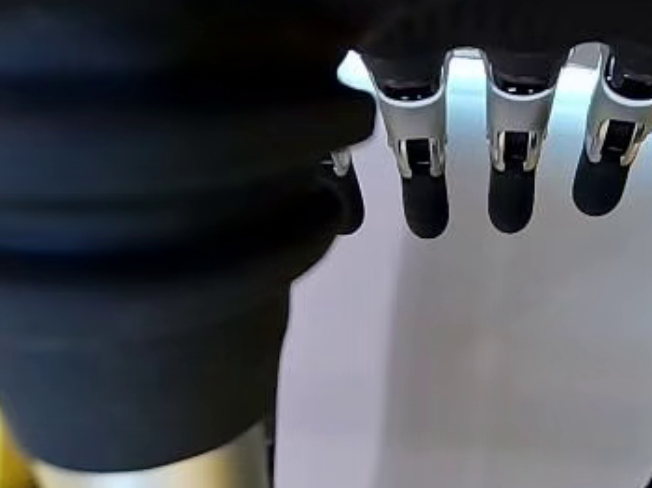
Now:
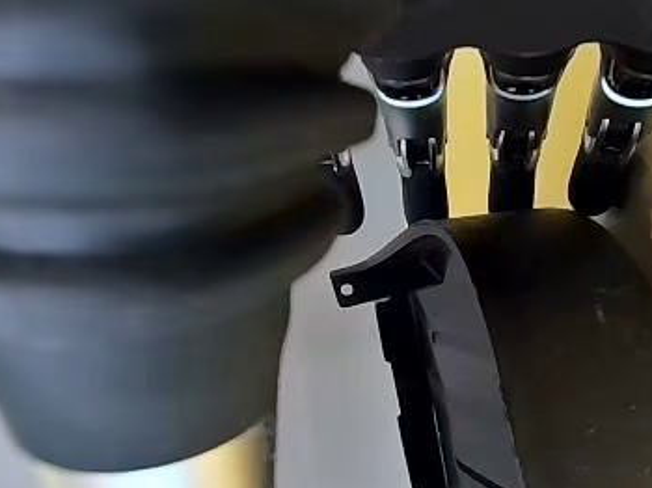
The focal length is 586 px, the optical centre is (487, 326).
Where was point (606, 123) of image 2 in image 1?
on the gripper
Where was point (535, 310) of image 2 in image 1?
out of view
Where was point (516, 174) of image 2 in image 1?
on the gripper
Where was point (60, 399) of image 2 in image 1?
on the gripper
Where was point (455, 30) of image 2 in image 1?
on the gripper
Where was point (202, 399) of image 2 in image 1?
on the gripper
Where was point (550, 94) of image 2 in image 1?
on the gripper
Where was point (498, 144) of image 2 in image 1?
on the gripper
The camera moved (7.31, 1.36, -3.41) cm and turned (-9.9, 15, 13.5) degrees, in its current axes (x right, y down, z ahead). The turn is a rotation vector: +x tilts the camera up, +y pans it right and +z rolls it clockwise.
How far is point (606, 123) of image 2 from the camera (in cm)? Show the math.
Same point in image 1: it moves with the camera, so can't triangulate
Depth ~ 13.1 cm
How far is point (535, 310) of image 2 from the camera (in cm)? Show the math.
Same point in image 1: out of view, so can't triangulate
Depth ~ 11.6 cm
